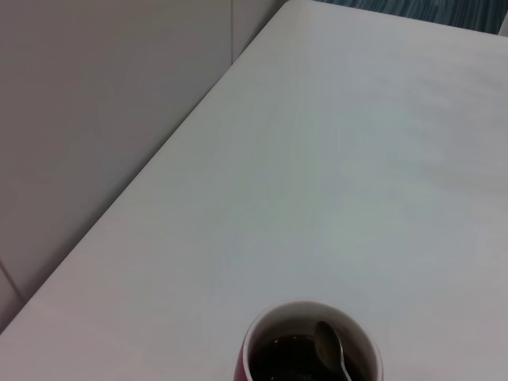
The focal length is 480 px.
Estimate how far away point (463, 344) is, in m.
0.37
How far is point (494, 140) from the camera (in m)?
0.54
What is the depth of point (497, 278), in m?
0.41
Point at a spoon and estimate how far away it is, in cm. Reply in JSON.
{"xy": [329, 346], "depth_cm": 30.8}
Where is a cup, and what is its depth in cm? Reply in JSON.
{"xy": [252, 344], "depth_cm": 30.0}
